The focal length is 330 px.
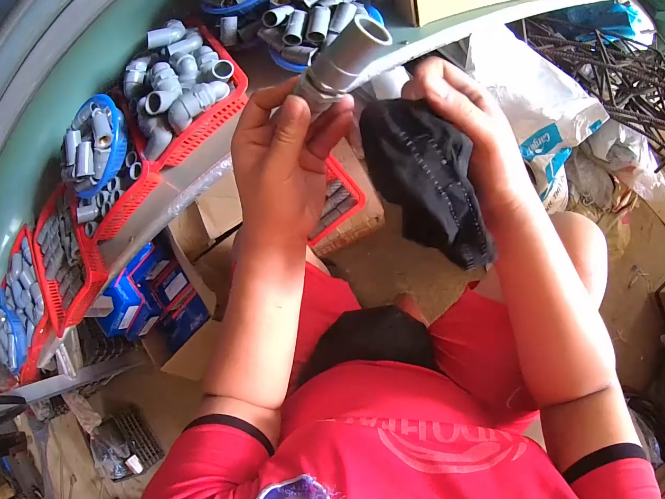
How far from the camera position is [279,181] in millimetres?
231

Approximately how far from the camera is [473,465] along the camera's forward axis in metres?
0.20

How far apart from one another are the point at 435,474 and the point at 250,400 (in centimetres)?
21.6

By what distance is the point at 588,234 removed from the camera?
0.29m

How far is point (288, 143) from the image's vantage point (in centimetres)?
22.0

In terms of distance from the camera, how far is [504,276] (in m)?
0.26

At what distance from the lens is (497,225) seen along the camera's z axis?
236 mm

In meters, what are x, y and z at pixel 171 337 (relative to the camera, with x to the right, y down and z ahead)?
(-0.547, 0.281, 0.967)

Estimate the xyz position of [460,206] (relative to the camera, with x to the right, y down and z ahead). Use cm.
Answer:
(8.0, -2.8, 19.4)

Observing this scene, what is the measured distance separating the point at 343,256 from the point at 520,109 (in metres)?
0.73

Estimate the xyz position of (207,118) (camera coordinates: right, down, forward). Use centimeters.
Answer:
(-18.9, -19.8, 43.5)

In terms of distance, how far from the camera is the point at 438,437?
252mm

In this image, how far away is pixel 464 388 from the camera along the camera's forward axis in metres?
0.36

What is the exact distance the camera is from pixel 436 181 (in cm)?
18.7

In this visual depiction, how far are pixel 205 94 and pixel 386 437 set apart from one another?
457 mm
